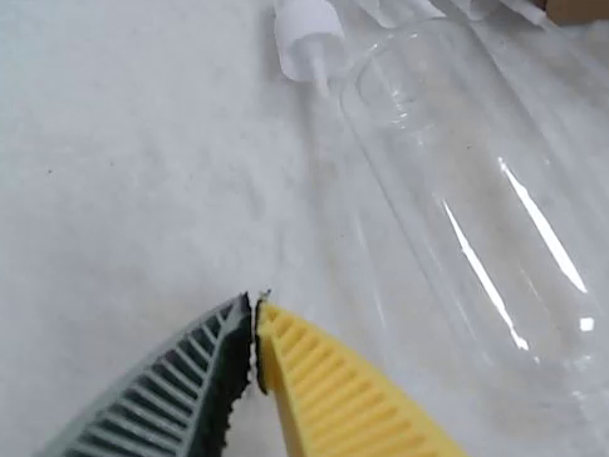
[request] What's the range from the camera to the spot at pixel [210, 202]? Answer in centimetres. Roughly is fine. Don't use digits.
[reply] nineteen centimetres
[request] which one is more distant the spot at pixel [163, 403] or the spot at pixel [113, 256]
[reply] the spot at pixel [113, 256]
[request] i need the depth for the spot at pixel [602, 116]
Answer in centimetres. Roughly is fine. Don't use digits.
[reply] sixteen centimetres
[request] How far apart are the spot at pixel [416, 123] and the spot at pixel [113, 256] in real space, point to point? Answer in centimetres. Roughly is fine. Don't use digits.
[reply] eleven centimetres
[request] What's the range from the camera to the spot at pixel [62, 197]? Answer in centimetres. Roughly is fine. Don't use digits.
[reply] twenty-one centimetres
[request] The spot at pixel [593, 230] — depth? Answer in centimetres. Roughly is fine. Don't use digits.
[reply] fifteen centimetres
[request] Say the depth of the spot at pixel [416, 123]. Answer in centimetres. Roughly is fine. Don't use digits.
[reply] eighteen centimetres
